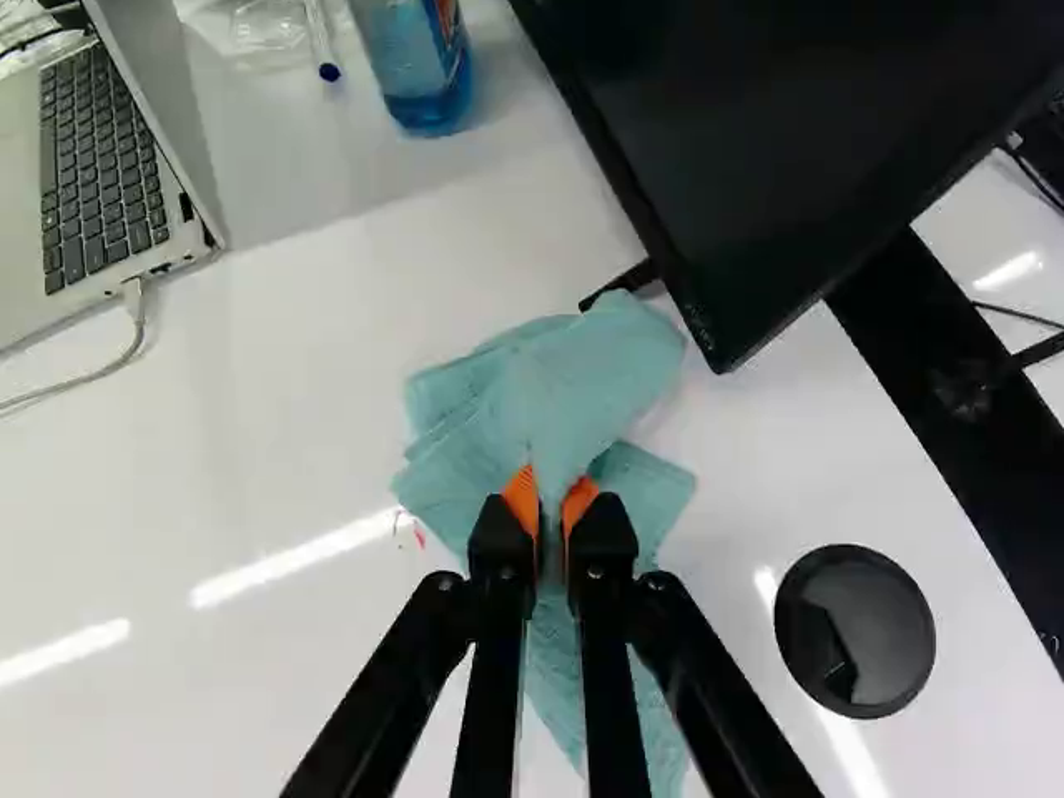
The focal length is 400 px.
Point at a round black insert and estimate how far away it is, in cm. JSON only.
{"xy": [855, 627], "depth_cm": 21.8}
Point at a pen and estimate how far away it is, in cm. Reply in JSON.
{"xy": [320, 32], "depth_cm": 33.4}
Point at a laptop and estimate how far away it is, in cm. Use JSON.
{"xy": [108, 195], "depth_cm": 29.4}
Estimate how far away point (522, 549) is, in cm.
12.3
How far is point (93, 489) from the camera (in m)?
0.248
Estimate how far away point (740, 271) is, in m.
0.165
